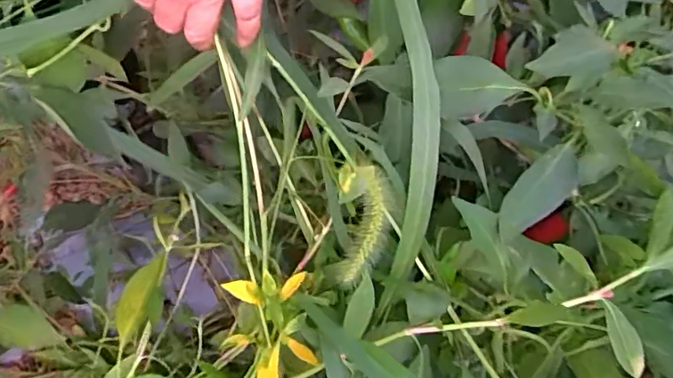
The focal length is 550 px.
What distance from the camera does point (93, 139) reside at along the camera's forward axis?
420 mm

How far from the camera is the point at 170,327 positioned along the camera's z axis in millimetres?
529

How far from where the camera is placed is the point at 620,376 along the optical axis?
1.183 ft

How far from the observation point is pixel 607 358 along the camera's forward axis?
36.6cm

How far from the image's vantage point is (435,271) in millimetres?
368

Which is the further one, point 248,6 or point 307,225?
point 307,225

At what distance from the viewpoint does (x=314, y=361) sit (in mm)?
389

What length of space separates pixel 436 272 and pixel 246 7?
0.21 meters

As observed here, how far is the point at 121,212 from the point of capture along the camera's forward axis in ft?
2.44

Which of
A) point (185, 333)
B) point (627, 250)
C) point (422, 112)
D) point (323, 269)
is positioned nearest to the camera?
point (422, 112)

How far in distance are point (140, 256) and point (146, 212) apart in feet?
0.21

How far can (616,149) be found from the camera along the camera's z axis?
31.7 centimetres

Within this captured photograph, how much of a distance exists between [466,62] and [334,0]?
166mm

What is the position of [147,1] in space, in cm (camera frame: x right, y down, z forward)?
(-12.2, -12.1, 34.4)

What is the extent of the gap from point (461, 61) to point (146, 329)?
14.89 inches

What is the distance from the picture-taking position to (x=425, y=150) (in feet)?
1.06

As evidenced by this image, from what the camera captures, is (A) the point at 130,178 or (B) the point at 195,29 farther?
(A) the point at 130,178

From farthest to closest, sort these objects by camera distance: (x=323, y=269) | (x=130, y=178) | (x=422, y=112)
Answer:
(x=130, y=178), (x=323, y=269), (x=422, y=112)

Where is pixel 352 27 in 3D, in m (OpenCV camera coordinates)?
(0.013, -0.143, 0.482)

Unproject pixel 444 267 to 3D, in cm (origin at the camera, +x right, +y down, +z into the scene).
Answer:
(7.1, 5.2, 36.7)

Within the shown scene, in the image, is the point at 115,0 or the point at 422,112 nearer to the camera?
the point at 422,112

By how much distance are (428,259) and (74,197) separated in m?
0.61

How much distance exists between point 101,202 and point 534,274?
2.098 feet
